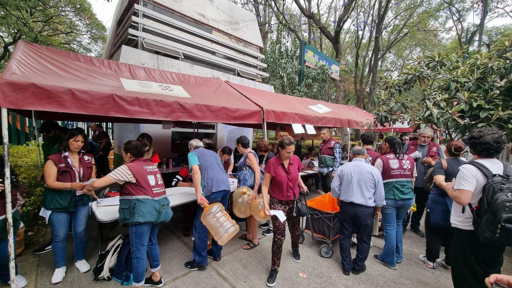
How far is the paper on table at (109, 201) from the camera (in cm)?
325.2
